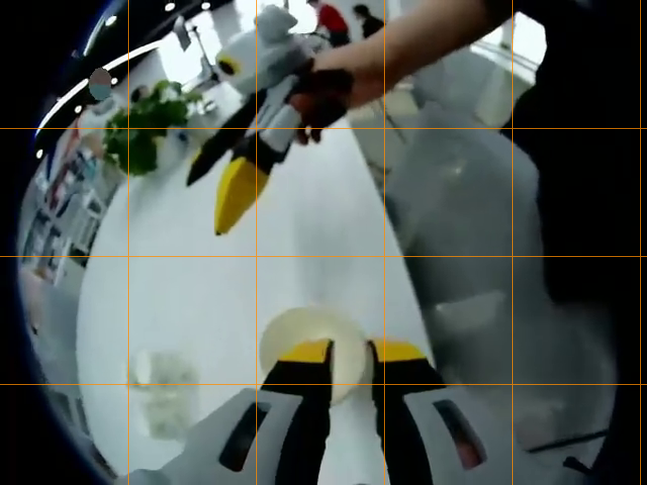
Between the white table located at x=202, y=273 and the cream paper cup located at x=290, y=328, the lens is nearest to the cream paper cup.
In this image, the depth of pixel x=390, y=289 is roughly 24 centimeters.
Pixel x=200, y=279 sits 28 centimeters from the camera.
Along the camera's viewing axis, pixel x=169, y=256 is 31 centimeters out.
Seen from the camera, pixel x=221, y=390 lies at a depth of 20 centimeters.
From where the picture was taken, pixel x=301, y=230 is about 30 centimeters away.
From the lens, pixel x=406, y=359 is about 9 centimeters away.
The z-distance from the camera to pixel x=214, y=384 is 20 centimeters.
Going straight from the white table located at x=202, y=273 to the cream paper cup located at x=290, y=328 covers 24 centimeters.
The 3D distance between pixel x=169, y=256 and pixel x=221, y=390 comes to 27 centimeters.
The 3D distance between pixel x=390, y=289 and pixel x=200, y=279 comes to 28 centimeters.
